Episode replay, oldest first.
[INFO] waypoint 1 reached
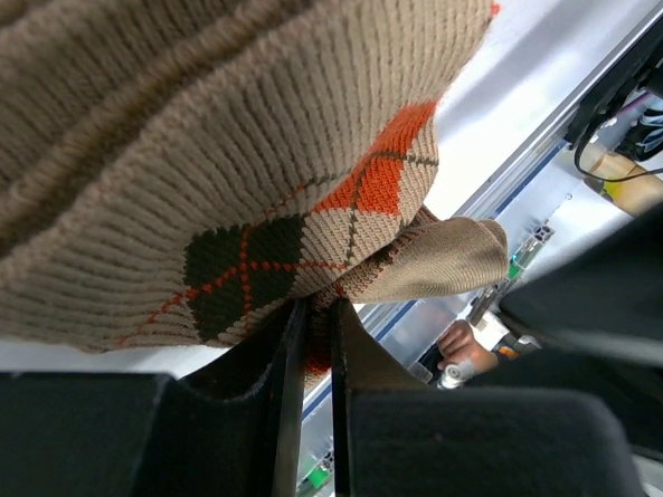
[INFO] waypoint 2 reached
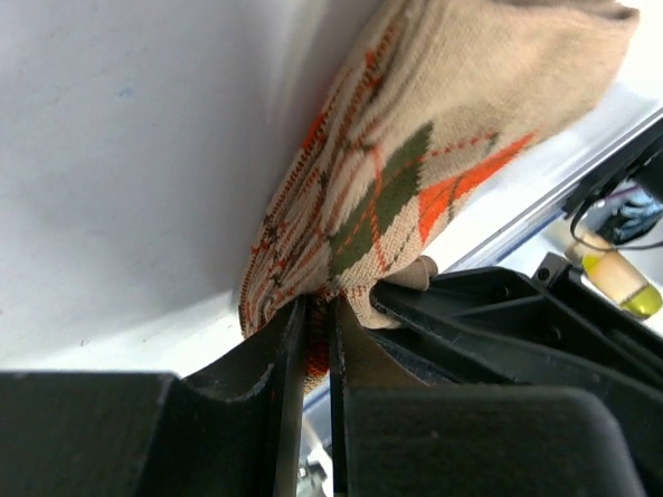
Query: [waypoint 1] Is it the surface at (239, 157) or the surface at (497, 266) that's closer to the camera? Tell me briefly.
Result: It looks like the surface at (239, 157) is nearer.
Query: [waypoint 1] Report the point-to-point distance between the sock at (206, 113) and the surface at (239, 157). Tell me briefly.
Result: They're about 1.0 cm apart.
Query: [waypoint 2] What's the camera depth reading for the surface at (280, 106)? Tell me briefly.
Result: Maybe 9.0 cm.
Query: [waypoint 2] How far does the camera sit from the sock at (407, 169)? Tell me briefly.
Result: It's roughly 10.2 cm from the lens.
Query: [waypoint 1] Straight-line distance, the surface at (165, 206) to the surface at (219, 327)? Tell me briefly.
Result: My estimate is 4.5 cm.
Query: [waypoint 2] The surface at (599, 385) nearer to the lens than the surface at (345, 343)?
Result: No
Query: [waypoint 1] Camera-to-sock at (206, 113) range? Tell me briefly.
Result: It's roughly 6.0 cm from the lens.
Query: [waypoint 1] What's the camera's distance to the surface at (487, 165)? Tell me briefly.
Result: About 25.2 cm.
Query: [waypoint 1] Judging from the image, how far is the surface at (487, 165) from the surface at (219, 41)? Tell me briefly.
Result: Somewhere around 22.1 cm.
